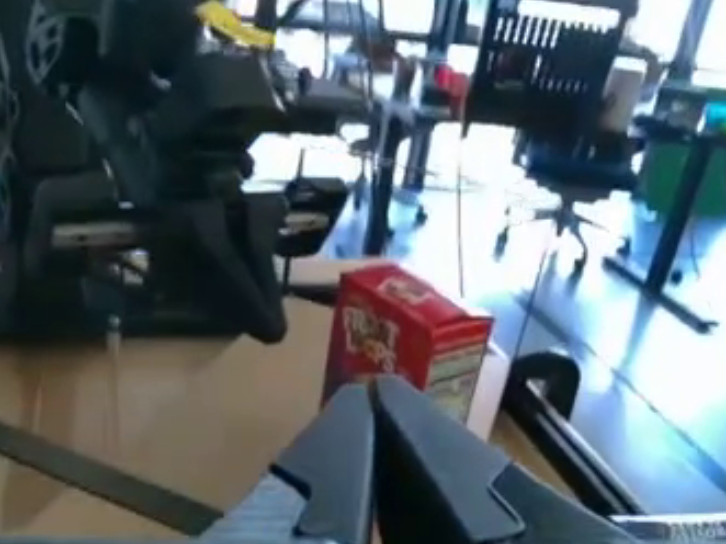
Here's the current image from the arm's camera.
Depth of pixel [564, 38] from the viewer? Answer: Approximately 7.5 ft.
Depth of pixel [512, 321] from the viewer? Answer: Approximately 9.3 ft.
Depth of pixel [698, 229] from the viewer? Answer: Approximately 13.5 ft.
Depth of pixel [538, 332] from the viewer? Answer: Approximately 9.0 ft.
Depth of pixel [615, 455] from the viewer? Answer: Approximately 6.9 ft.
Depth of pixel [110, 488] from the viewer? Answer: Approximately 0.6 ft.
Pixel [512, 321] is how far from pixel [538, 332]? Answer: Around 0.4 ft, point to point.
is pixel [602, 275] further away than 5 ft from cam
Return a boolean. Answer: true
